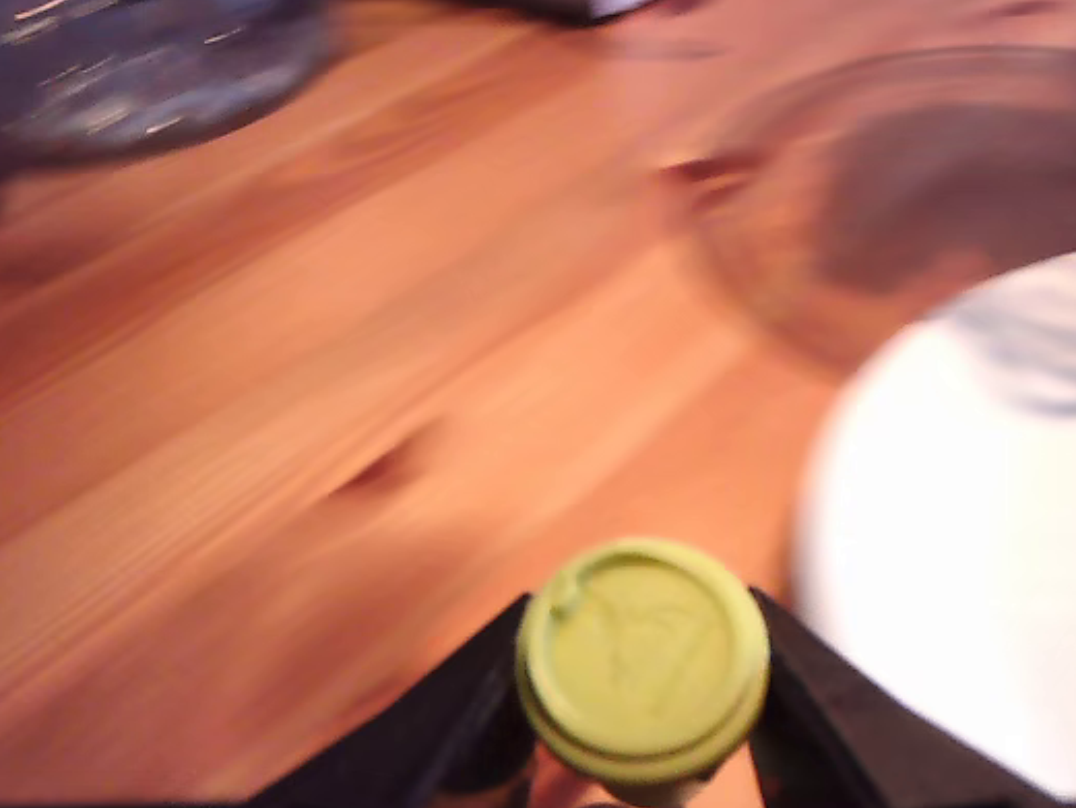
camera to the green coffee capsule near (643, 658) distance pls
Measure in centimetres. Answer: 10.9 cm
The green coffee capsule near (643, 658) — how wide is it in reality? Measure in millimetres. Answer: 30 mm
